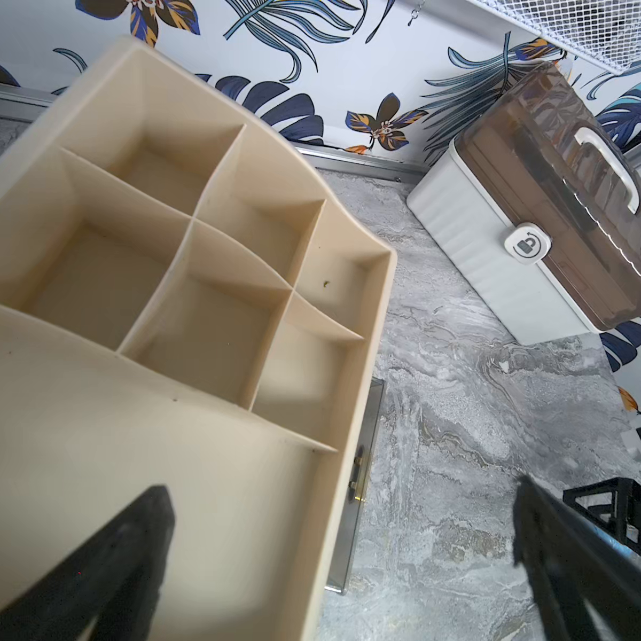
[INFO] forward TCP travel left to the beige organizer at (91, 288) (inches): 3.3
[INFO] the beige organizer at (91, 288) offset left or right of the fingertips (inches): left by 4.5
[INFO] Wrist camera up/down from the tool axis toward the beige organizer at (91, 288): up
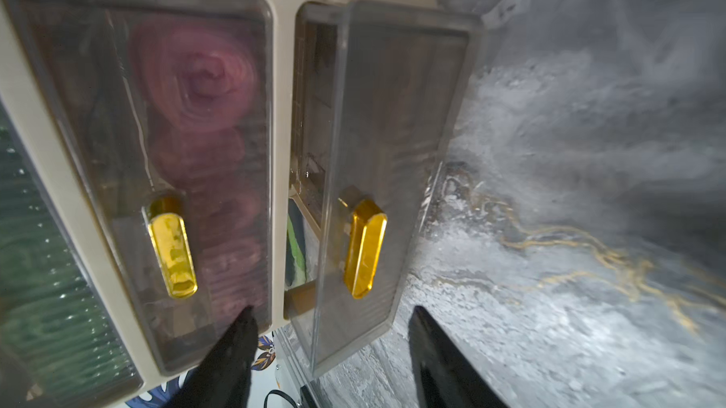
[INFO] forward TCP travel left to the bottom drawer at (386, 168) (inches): 1.6
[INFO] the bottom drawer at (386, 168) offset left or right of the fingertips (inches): right by 0.8
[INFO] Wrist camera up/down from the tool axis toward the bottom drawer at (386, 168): up
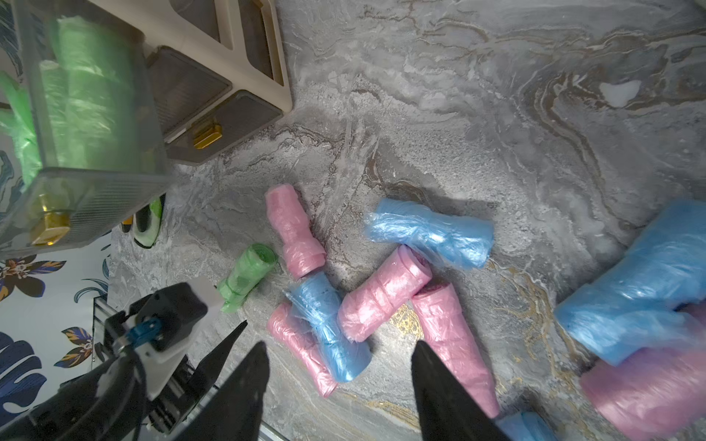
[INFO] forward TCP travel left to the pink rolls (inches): 7.1
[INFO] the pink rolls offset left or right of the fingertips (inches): left by 2.2
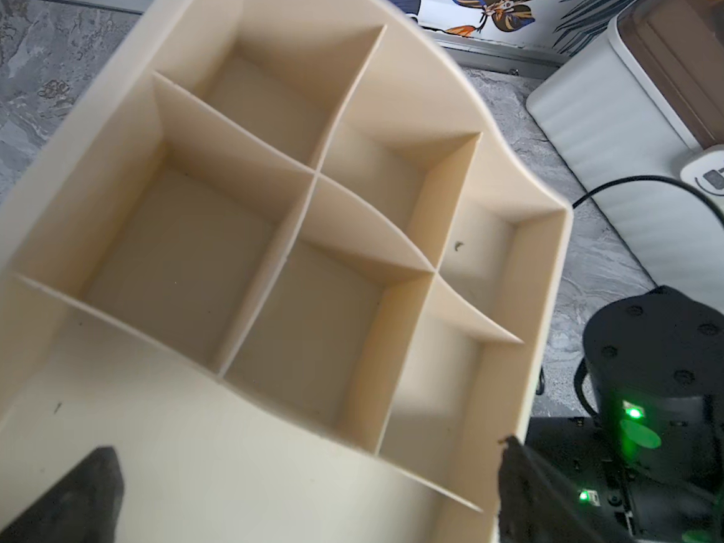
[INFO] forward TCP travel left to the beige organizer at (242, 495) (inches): 0.9
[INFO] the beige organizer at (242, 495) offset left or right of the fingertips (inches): left by 0.9
